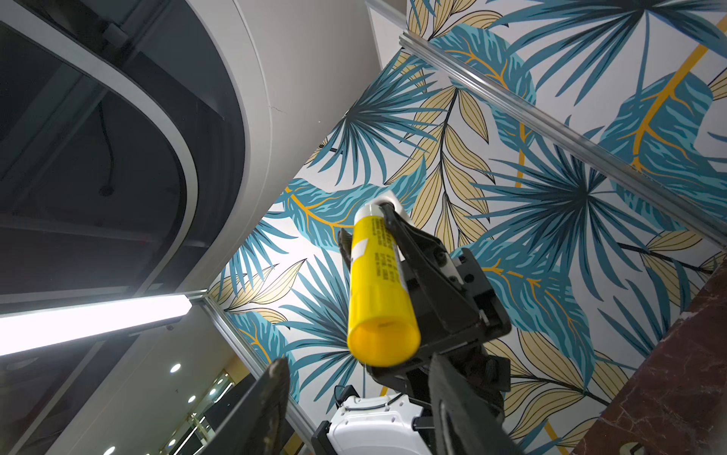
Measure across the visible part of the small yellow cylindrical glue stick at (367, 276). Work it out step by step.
True span ≈ 6.7 cm
Edges: (354, 227), (391, 365)
Apparent span = √((391 - 354)² + (365 - 227)²) = 143 px
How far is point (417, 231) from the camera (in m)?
0.172
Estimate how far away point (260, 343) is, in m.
0.766
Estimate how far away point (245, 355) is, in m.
0.744
